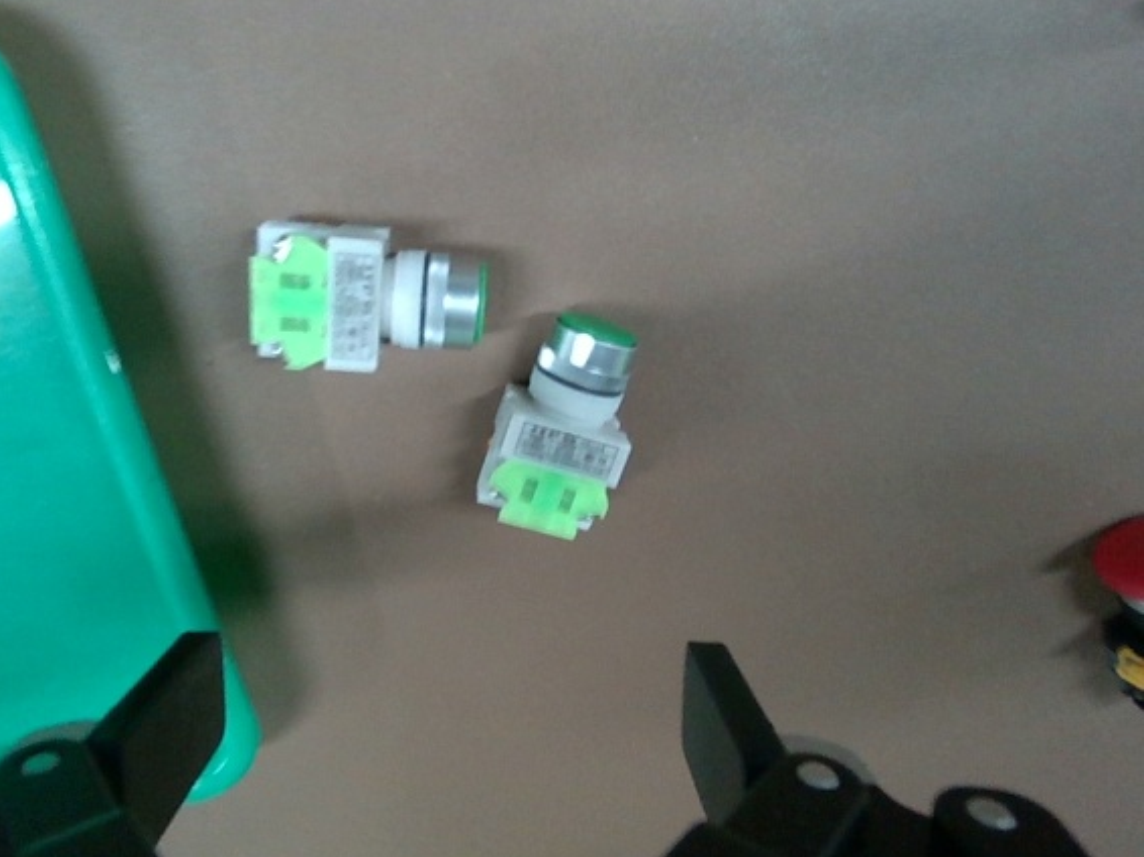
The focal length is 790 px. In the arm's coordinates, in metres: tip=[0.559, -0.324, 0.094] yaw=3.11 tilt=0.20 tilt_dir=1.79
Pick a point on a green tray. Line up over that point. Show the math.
Green tray: at (23, 573)
Where the gripper would land: (456, 496)
Error right in the picture ≈ -0.145 m
Error up in the picture ≈ -0.022 m
Picture right, in the arm's axes = (cos(yaw), sin(yaw)) = (cos(3.11), sin(3.11)) = (-1.000, 0.032)
Picture up, in the arm's axes = (-sin(yaw), cos(yaw)) = (-0.032, -1.000)
Move = error right × picture right + error up × picture up = -0.145 × (-1.000, 0.032) + (-0.022) × (-0.032, -1.000) = (0.146, 0.017) m
Target = tip + move = (0.559, -0.324) + (0.146, 0.017) = (0.705, -0.307) m
Distance to move = √(0.146² + 0.017²) = 0.147 m
Already lined up (within 0.02 m)? 0.147 ≥ 0.02, so no
